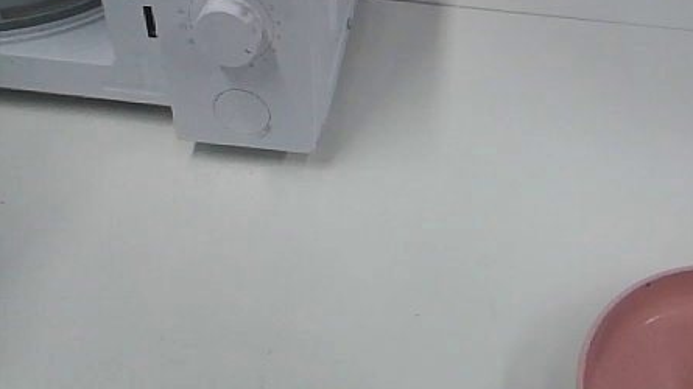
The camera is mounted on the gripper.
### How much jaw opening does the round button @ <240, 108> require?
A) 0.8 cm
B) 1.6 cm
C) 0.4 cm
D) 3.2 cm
D)

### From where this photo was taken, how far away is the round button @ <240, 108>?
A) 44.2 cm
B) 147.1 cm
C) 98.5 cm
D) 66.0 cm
A)

